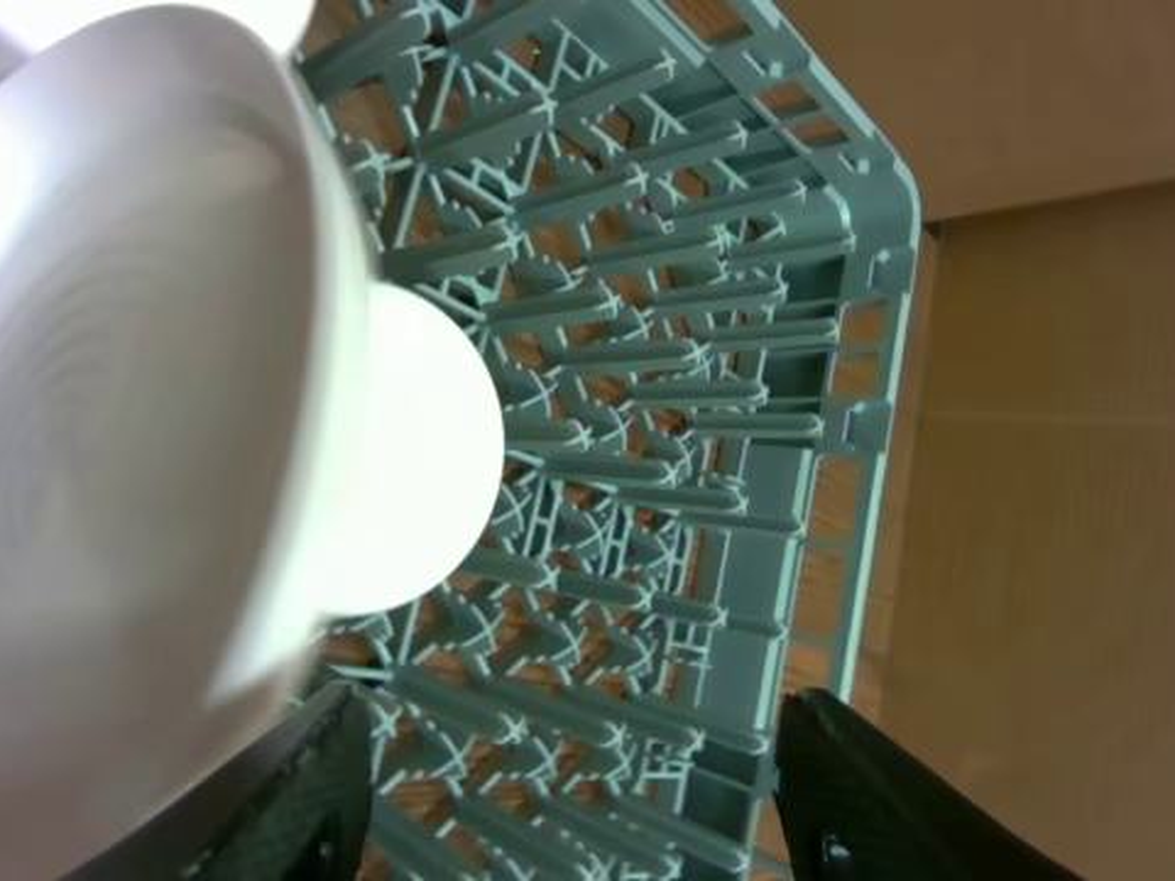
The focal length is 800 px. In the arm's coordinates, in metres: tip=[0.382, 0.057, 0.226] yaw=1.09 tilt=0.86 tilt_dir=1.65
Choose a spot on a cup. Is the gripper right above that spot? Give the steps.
Cup: pixel (152, 429)
Spot straight below the gripper: (98, 537)
Error right in the picture ≈ -0.023 m (measured parallel to the ground, though from here the point appears right of the landing spot)
Error up in the picture ≈ 0.036 m
Picture right, in the arm's axes = (cos(yaw), sin(yaw)) = (cos(1.09), sin(1.09)) = (0.462, 0.887)
Picture up, in the arm's axes = (-sin(yaw), cos(yaw)) = (-0.887, 0.462)
Move = error right × picture right + error up × picture up = -0.023 × (0.462, 0.887) + 0.036 × (-0.887, 0.462) = (-0.043, -0.004) m
Goal = tip + move = (0.382, 0.057) + (-0.043, -0.004) = (0.339, 0.053) m
Distance to move = √((-0.043)² + (-0.004)²) = 0.043 m
Lined up (within 0.02 m)? 0.043 ≥ 0.02, so no
